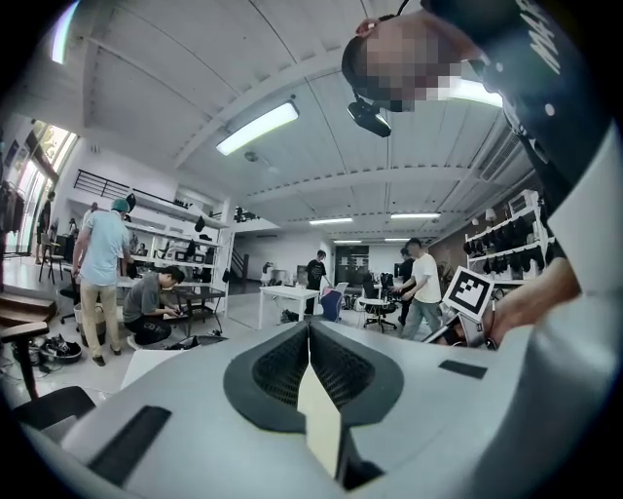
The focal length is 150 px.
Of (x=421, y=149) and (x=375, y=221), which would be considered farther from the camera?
(x=375, y=221)

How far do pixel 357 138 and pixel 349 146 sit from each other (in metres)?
0.18

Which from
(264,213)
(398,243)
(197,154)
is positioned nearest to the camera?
(197,154)

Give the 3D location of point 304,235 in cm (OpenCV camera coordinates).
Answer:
(-17.0, -54.5, 544.5)

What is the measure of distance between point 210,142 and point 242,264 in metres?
4.46

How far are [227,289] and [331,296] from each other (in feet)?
6.65

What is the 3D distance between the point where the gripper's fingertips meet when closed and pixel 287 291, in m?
2.12

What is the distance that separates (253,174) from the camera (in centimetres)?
271.4

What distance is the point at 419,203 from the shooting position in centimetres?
309.8

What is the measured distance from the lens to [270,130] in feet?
4.21

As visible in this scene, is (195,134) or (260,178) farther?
(260,178)

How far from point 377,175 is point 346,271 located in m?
3.80

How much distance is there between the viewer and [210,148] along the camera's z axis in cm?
187.8

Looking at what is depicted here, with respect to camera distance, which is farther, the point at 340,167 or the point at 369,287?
the point at 369,287

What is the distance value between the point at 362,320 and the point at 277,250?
372.8cm

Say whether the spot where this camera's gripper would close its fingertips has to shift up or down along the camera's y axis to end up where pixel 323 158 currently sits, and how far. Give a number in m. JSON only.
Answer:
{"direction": "up", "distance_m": 1.557}

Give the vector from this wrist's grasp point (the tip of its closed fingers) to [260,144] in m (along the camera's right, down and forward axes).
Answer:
(-0.747, -1.667, 1.801)

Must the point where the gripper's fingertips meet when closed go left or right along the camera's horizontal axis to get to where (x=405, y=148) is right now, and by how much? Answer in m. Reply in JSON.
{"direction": "right", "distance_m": 1.408}

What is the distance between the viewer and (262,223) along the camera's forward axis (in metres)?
5.34

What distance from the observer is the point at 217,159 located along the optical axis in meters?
2.17

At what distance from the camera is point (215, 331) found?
165.5 cm

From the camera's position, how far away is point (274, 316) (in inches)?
119.38

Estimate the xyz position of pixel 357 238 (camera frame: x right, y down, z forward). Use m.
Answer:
(1.890, -0.450, 5.492)

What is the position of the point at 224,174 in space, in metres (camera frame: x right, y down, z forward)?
(-1.772, -1.580, 2.649)

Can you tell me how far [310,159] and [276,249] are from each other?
12.475 feet

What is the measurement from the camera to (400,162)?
1.98 m

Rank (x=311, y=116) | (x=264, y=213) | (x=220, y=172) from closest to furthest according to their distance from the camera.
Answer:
(x=311, y=116) < (x=220, y=172) < (x=264, y=213)
